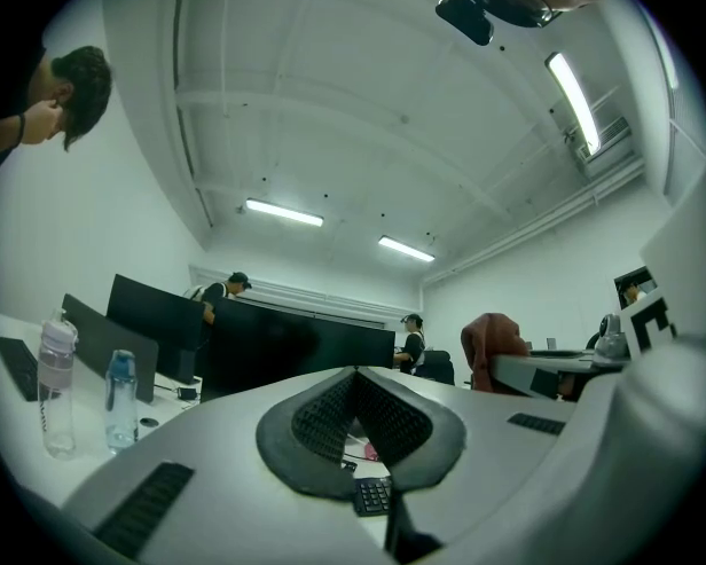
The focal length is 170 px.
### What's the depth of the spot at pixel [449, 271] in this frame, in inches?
136.8

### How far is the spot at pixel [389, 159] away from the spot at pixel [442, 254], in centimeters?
265.0

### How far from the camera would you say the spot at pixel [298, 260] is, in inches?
141.1

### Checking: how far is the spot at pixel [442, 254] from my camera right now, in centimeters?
384.7

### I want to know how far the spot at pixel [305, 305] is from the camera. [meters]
3.588

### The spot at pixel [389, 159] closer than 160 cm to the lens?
nope

